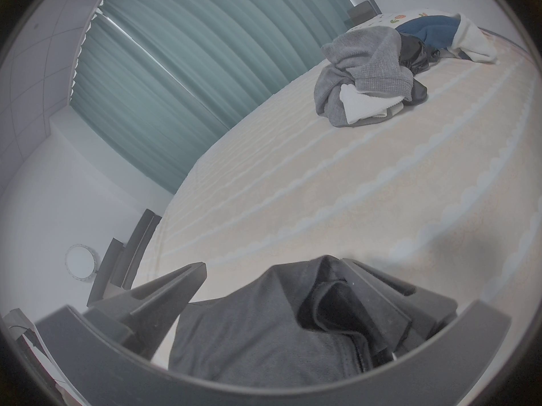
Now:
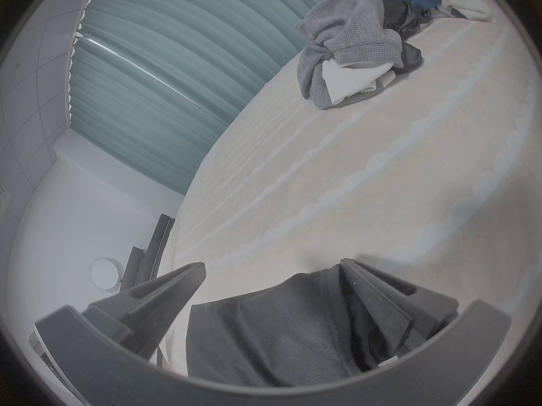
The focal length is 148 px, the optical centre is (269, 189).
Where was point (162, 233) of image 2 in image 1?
[144, 229]
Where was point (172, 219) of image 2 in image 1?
[157, 216]
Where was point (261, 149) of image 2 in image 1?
[271, 154]
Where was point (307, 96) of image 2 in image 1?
[321, 113]
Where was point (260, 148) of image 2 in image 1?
[270, 154]
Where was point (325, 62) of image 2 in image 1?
[343, 85]
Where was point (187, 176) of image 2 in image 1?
[178, 174]
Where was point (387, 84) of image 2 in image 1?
[395, 113]
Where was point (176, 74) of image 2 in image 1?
[186, 70]
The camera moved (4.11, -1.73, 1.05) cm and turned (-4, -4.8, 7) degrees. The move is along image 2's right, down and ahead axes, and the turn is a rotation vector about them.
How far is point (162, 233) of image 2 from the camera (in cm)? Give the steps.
In image 1: (144, 229)
Lens distortion: too large to triangulate
Estimated depth ≈ 190.6 cm
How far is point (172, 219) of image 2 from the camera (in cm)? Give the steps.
In image 1: (157, 216)
Lens distortion: too large to triangulate
Estimated depth ≈ 211.9 cm
